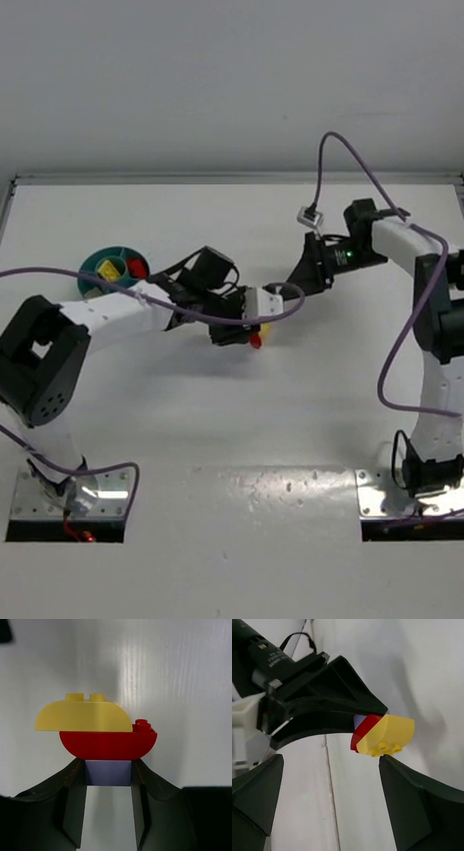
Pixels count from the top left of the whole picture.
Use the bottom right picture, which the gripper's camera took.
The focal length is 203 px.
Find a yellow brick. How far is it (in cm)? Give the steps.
Location: (392, 733)
Opposite edges: (371, 755), (407, 718)
Apparent span = sqrt((407 - 371)**2 + (755 - 718)**2) = 52 px
Actual span ~ 5.0 cm
Distance from the camera = focal length * actual span / apparent span = 203 * 5.0 / 52 = 19.5 cm
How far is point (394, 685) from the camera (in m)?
0.302
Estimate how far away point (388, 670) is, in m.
0.318
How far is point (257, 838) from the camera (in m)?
0.097
